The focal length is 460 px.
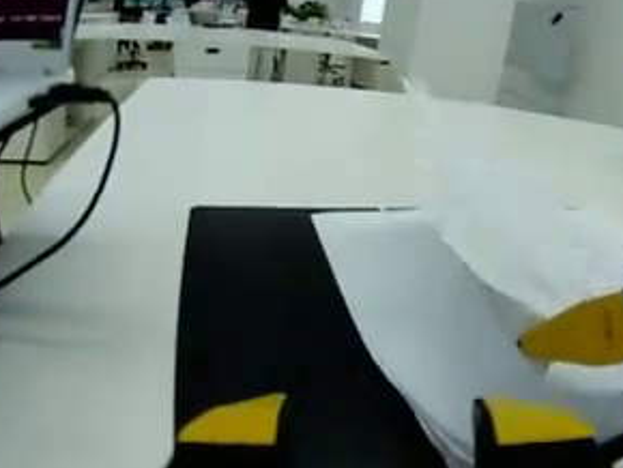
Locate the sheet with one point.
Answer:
(518,247)

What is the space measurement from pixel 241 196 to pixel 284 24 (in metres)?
4.862

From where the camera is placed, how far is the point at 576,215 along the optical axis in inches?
18.00

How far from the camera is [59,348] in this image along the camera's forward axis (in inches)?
9.02

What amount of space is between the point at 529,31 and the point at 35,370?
3.845 m

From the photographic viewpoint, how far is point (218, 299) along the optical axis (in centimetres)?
29.3

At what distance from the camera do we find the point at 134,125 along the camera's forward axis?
633 mm

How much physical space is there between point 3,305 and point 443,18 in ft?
9.659

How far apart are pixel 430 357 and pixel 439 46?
2853 millimetres

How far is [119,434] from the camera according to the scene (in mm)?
188

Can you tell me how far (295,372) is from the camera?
24.1 cm

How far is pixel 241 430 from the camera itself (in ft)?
0.303

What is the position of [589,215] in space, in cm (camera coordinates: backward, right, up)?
(-46.2, 32.7, 1.6)

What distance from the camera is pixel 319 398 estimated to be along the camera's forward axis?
225 mm

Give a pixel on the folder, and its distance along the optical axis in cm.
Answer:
(263,325), 27.4 cm

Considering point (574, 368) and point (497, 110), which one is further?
point (497, 110)

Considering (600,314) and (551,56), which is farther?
(551,56)

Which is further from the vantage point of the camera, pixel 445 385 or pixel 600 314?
pixel 445 385

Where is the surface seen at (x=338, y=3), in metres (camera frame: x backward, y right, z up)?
(-6.184, 0.318, 3.471)
